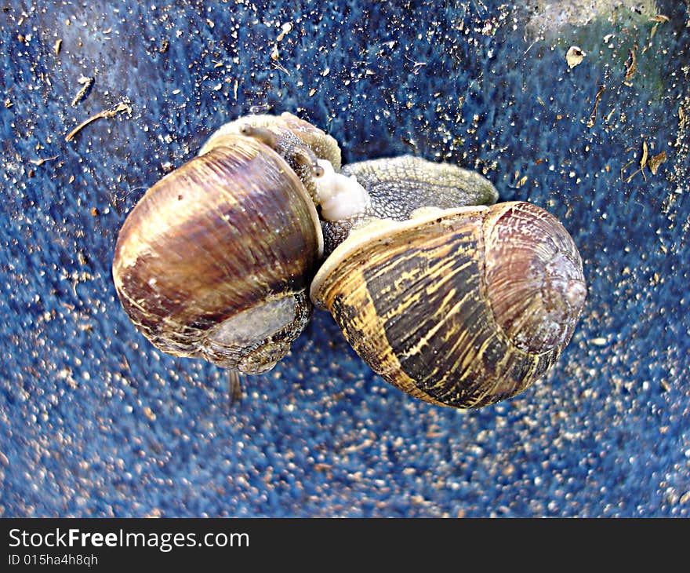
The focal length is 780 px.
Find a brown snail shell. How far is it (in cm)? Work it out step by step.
Pixel: (456, 301)
Edge pixels: (315, 303), (583, 296)
Size in the image = sqrt((583 - 315)^2 + (303 - 296)^2) = 268 px
Real size: about 3.0 cm
Distance = focal length * real size / size in the image = 780 * 3.0 / 268 = 8.7 cm
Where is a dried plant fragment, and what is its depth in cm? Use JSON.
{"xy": [98, 116], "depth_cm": 10.8}
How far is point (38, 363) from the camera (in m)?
0.120
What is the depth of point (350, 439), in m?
0.118
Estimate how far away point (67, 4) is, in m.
0.103
